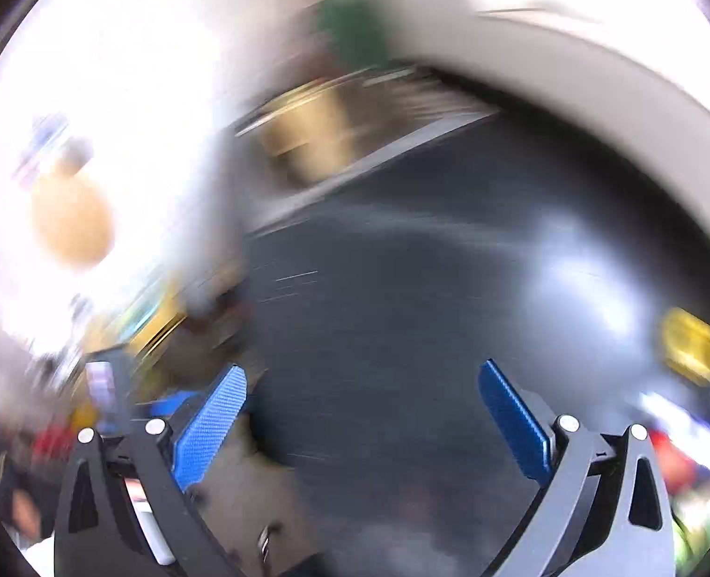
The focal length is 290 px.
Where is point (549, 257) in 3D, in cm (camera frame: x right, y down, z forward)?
(19.0, -3.0, 23.5)

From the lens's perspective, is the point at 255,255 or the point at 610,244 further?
the point at 255,255

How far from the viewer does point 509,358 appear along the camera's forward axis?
0.212 metres

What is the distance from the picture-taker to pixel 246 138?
65.2 cm

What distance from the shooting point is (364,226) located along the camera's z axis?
1.108 ft

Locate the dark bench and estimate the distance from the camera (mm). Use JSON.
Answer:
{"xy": [409, 306], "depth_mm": 270}

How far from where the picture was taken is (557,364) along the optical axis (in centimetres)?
19.2

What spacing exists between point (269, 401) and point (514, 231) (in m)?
0.312

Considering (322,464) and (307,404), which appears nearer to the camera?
(322,464)

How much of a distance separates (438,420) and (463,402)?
0.026m

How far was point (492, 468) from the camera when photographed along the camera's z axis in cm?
17.6

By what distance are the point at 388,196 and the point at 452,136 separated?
147mm

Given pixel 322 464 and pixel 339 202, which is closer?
pixel 322 464

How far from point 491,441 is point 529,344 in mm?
87

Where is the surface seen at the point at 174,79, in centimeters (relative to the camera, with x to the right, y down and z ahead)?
(-59.3, -67.4, 61.0)

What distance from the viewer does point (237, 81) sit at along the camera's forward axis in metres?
0.720

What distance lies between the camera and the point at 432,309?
259 mm

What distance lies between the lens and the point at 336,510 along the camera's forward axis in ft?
0.659
